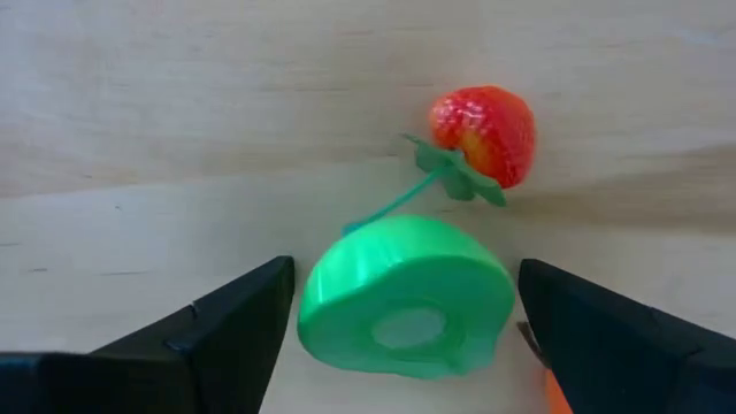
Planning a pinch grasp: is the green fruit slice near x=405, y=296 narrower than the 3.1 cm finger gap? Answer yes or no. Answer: no
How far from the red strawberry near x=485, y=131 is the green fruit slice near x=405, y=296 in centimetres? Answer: 4.4 cm
